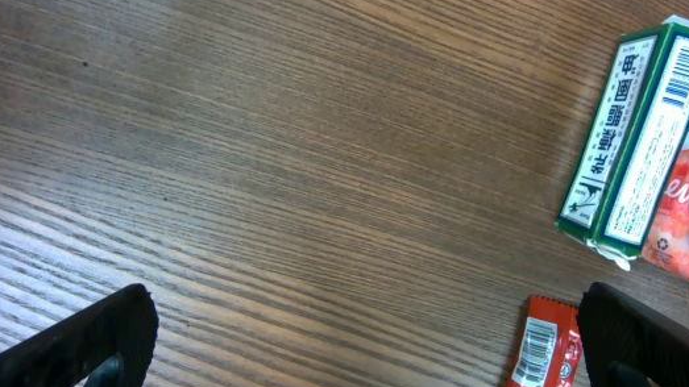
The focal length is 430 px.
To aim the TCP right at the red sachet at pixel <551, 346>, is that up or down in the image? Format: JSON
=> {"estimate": "down"}
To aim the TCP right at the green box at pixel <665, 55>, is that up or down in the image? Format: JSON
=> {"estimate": "up"}
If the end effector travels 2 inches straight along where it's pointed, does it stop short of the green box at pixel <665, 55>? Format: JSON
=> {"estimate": true}
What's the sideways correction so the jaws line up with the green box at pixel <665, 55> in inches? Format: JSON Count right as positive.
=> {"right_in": 4.6}
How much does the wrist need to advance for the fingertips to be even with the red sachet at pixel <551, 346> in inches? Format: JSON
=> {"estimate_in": 2.9}
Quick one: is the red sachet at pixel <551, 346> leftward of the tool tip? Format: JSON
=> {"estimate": false}
